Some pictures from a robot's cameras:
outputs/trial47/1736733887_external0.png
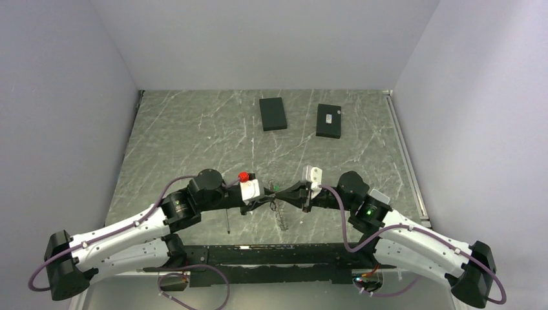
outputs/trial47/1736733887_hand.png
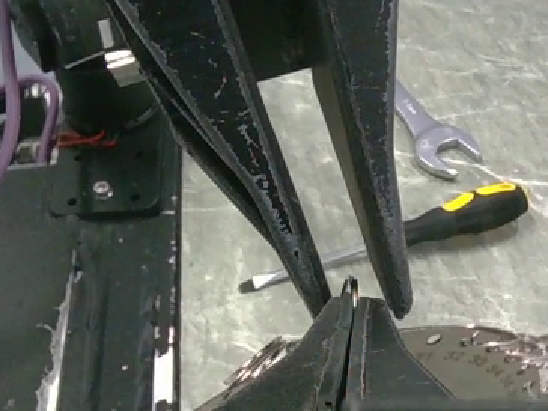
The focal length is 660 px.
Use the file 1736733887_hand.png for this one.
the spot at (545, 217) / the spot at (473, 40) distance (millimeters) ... 203
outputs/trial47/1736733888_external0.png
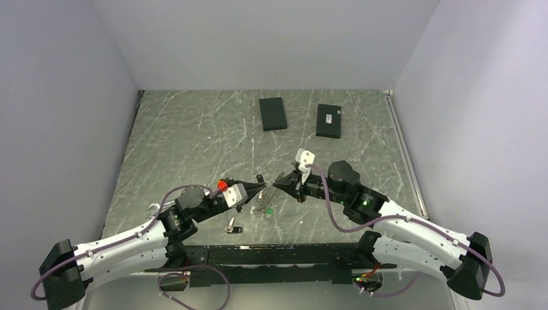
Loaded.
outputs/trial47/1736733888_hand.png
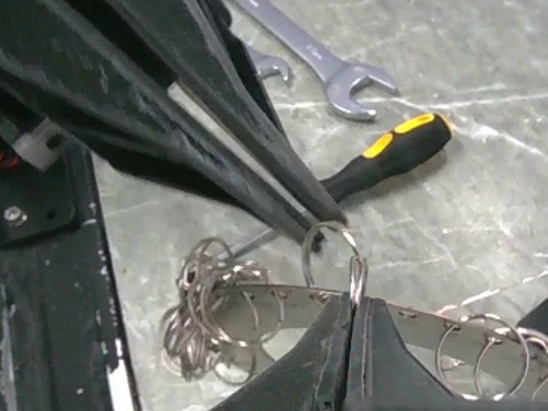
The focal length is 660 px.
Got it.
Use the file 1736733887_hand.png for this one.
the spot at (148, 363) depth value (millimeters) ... 391
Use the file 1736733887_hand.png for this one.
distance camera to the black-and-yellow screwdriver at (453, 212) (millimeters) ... 418
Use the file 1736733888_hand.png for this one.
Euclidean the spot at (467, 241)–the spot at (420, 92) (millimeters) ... 127
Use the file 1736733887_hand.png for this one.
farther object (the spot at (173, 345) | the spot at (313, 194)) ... spot at (313, 194)
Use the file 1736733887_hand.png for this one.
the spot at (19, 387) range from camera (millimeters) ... 381
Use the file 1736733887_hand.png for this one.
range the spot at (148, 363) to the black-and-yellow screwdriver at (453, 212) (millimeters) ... 210
